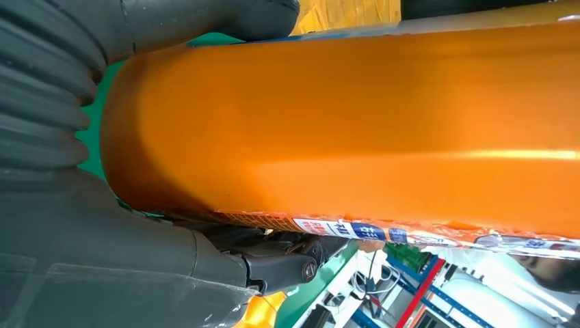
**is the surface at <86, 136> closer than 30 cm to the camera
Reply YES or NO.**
YES.

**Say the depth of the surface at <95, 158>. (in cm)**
23.3 cm.

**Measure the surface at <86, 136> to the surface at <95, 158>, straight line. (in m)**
0.020 m.

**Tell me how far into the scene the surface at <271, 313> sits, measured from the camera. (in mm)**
465 mm.

